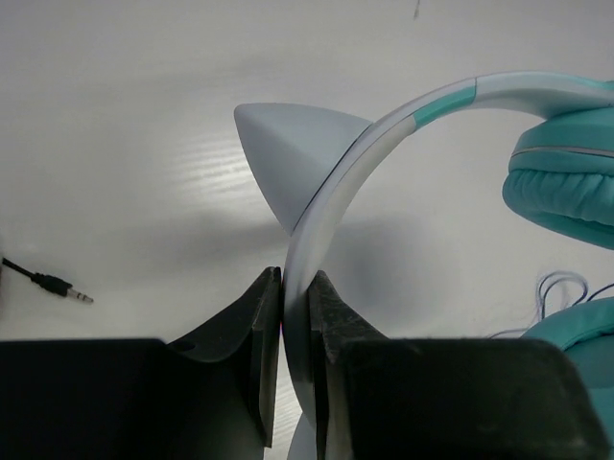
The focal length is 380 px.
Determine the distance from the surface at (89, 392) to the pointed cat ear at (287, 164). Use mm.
105 mm

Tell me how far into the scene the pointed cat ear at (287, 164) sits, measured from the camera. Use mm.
129 mm

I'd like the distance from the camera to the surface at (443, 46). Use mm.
314 mm

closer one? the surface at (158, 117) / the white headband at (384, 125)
the white headband at (384, 125)

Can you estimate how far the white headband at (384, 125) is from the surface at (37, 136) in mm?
206 mm

